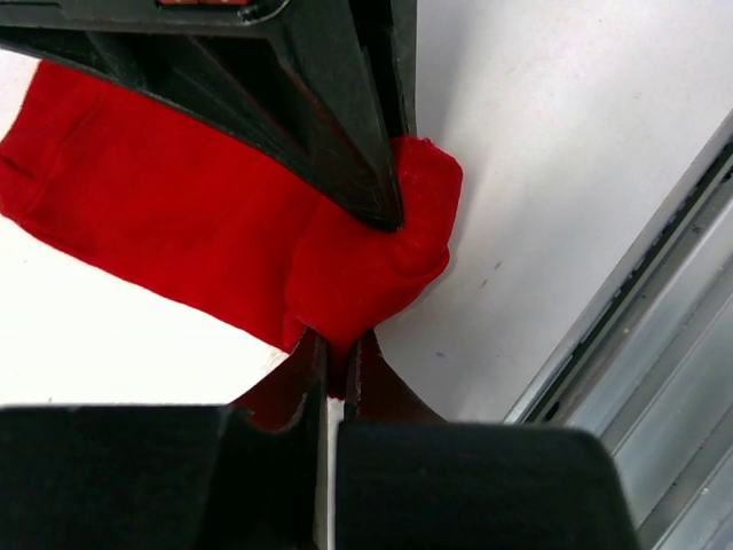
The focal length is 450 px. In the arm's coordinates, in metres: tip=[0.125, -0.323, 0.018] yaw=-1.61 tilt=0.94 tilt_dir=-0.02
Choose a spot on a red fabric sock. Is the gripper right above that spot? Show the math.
Red fabric sock: at (116, 178)
Spot straight below the gripper: (349, 329)
Error right in the image ≈ -0.086 m
Error up in the image ≈ 0.055 m
Image right, in the arm's axes = (cos(yaw), sin(yaw)) = (cos(-1.61), sin(-1.61)) = (-0.039, -0.999)
Image up, in the arm's axes = (-sin(yaw), cos(yaw)) = (0.999, -0.039)
Move = error right · image right + error up · image up = -0.086 · (-0.039, -0.999) + 0.055 · (0.999, -0.039) = (0.058, 0.084) m
New position = tip + move = (0.125, -0.323) + (0.058, 0.084) = (0.183, -0.239) m
Distance to move = √(0.058² + 0.084²) = 0.102 m
Lined up (within 0.02 m)? 0.102 ≥ 0.02, so no
